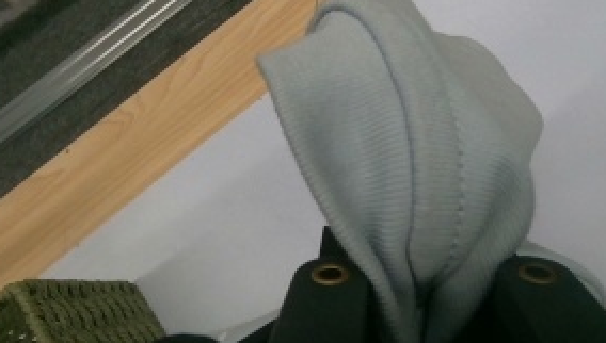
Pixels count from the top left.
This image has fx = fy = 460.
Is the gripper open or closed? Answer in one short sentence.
The gripper is closed on a piece of fabric.
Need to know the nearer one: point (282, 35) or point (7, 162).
point (282, 35)
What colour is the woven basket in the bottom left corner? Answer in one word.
Green
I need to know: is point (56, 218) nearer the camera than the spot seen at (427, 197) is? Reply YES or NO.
NO
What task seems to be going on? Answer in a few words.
Picking up a piece of cloth
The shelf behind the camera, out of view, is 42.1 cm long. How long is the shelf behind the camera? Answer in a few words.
42.1 cm
